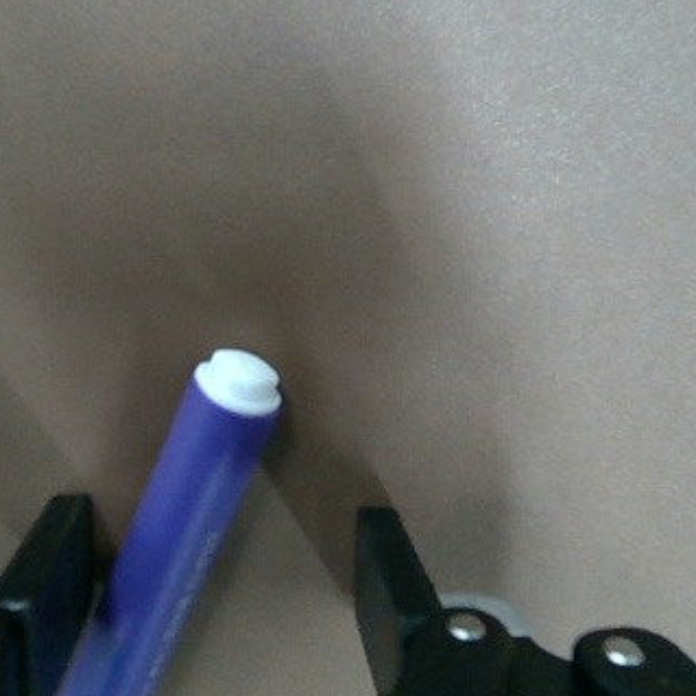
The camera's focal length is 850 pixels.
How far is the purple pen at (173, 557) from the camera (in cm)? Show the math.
Physical size ≈ 1.4 cm
Edge pixels: (128, 538), (206, 571)
Apparent size = sqrt((206 - 128)^2 + (571 - 538)^2) = 85 px
Distance = focal length * physical size / apparent size = 850 * 1.4 / 85 = 14.0 cm
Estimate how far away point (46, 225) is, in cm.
14.0
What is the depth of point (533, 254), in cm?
13.7
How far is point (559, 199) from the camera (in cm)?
13.5
